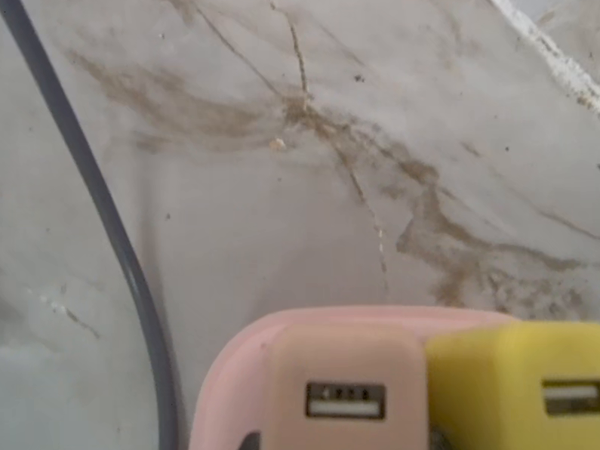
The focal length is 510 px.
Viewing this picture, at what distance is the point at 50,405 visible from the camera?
15.4cm

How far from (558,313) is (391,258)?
0.06 meters

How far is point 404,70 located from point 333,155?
0.04m

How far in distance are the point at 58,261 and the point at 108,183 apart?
0.03 metres

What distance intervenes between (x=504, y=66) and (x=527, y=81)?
10 mm

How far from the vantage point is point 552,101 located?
17.8 cm

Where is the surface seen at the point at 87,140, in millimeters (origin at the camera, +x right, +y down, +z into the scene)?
(-70, -28, 175)

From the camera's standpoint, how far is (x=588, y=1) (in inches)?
7.46

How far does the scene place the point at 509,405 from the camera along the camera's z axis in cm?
8.0

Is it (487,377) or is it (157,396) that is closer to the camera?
(487,377)

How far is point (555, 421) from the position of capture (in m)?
0.08

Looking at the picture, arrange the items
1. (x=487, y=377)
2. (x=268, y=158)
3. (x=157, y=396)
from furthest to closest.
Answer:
(x=268, y=158) → (x=157, y=396) → (x=487, y=377)

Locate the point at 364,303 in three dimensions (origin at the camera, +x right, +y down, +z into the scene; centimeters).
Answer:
(2.1, 2.2, 16.0)

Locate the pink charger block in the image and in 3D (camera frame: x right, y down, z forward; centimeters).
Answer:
(342, 362), at (0.7, 2.0, 8.4)

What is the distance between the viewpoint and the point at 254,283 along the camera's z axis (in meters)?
0.16

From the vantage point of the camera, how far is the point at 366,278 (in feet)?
0.53

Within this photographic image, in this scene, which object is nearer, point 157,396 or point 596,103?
point 157,396

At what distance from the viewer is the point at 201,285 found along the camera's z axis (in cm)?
16.2
